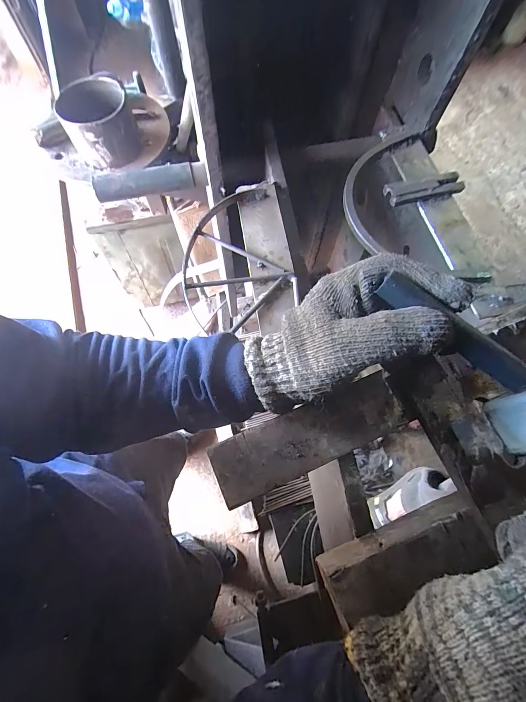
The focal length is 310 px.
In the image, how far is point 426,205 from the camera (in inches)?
15.44

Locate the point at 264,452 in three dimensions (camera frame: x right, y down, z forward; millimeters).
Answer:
(2, 80, 247)

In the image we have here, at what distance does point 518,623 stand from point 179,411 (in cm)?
23.0

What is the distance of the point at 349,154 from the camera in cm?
50.0

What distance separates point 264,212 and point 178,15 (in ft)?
1.936

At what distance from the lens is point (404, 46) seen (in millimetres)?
413

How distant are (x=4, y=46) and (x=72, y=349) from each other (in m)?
2.536

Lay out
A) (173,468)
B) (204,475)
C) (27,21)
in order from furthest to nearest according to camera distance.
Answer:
(27,21) > (204,475) > (173,468)

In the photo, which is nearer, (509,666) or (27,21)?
(509,666)

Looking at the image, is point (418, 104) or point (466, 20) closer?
point (466, 20)

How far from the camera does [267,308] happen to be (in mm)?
331

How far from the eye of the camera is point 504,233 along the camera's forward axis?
1.498 m

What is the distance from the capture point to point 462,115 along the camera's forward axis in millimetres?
1772

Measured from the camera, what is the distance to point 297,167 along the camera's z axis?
1.614 feet

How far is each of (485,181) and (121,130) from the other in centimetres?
185.9

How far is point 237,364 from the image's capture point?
0.242 meters

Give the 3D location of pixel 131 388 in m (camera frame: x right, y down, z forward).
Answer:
(-0.112, 0.032, 0.267)

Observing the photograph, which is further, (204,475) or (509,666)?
(204,475)

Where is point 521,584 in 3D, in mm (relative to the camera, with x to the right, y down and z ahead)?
(121, 109, 146)

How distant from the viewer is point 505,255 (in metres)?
1.465

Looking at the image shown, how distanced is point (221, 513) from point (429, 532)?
105.2 centimetres

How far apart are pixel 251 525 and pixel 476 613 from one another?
3.505 feet

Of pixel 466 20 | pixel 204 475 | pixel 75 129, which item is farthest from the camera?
pixel 204 475
